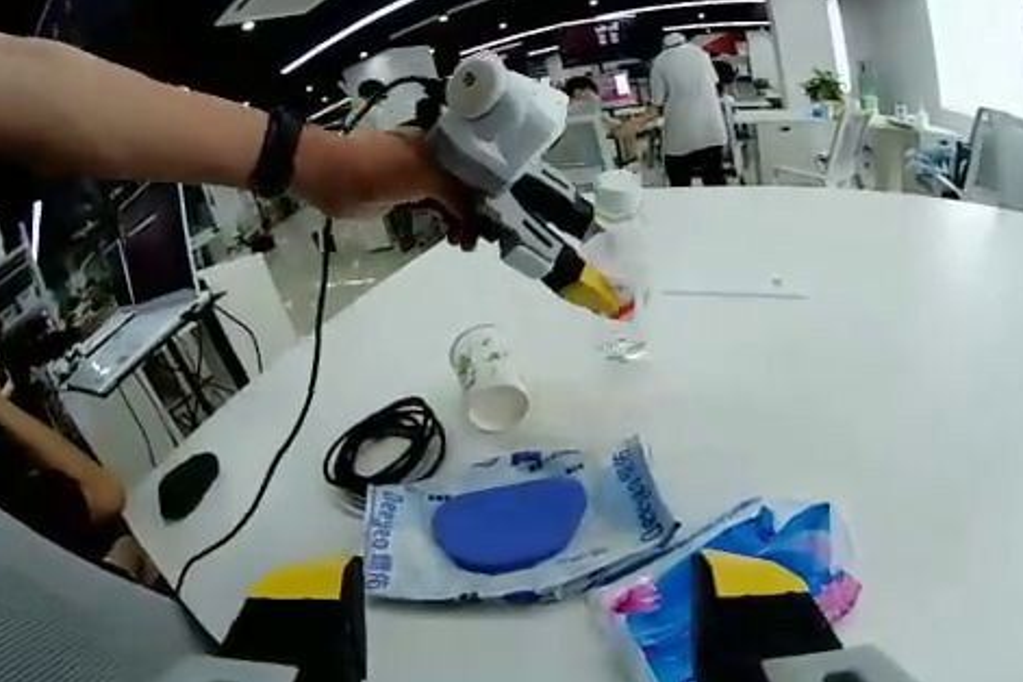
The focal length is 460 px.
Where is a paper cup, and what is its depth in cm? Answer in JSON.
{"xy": [489, 374], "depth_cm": 37.8}
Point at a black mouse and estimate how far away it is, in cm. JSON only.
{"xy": [190, 483], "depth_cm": 40.5}
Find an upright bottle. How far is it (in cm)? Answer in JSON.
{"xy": [622, 266], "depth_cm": 31.7}
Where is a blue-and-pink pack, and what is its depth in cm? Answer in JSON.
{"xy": [657, 637], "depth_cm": 19.5}
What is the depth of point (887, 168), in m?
1.95
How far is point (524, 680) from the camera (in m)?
0.20
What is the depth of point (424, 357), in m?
0.55
